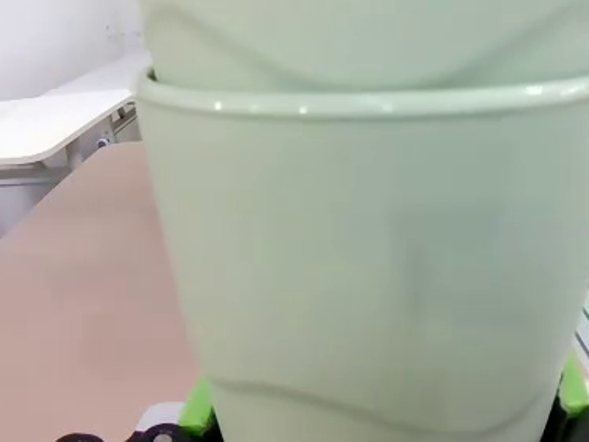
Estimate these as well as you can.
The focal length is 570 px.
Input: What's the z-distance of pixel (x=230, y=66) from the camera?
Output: Around 6.2 cm.
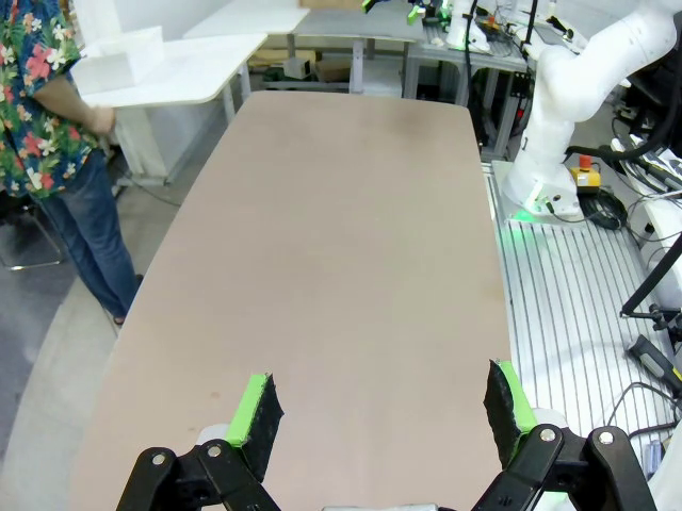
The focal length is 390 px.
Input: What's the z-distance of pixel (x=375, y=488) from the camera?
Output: Around 41.5 cm.
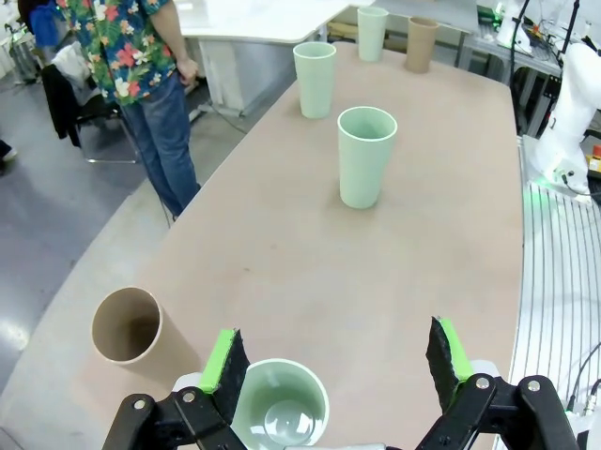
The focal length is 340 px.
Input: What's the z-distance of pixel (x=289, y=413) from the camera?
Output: Around 38.6 cm.
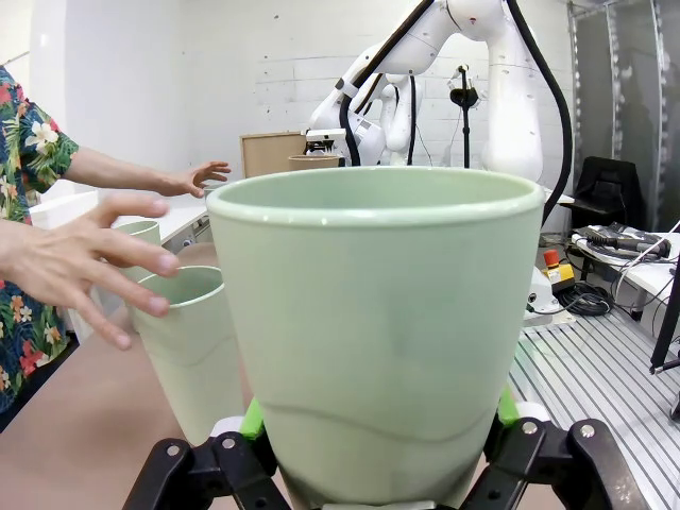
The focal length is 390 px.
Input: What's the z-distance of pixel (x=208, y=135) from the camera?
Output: Around 327.6 cm.
